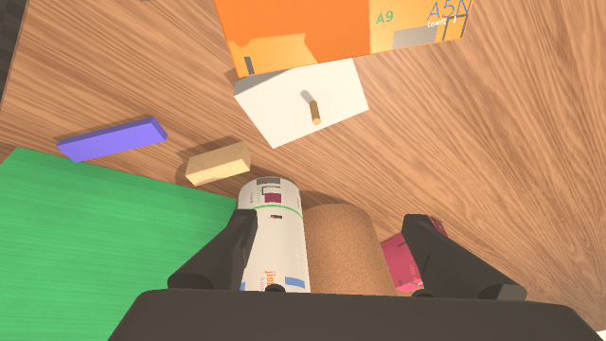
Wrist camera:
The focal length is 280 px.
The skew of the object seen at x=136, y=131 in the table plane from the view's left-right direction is 12 deg.
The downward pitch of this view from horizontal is 43 deg.
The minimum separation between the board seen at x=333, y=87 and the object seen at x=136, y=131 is 73 millimetres.
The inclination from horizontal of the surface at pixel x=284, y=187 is 90 deg.
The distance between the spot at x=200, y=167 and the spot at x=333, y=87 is 132 millimetres.
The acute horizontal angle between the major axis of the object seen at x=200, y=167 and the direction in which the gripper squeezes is 18 deg.
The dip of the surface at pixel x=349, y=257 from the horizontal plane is 88 deg.
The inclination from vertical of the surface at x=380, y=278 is 1 deg.
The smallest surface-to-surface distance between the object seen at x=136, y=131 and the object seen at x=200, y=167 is 29 millimetres.
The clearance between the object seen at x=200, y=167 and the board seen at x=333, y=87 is 26 millimetres.
